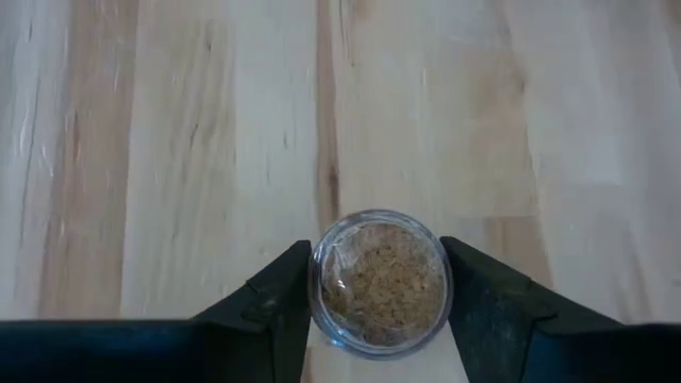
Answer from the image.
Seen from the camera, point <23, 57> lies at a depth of 0.147 m.
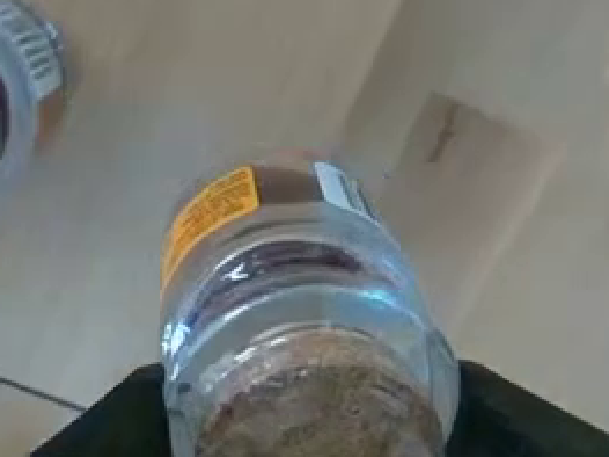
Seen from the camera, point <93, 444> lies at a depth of 0.075 m.
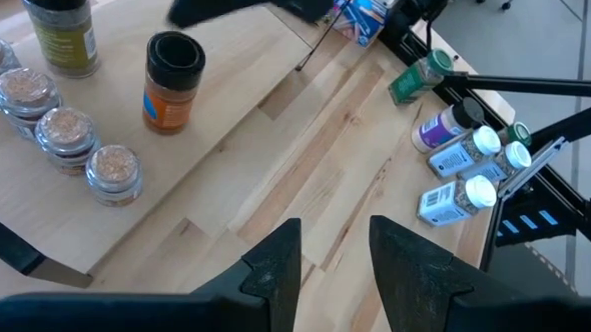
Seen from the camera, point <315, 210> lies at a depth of 0.434 m.
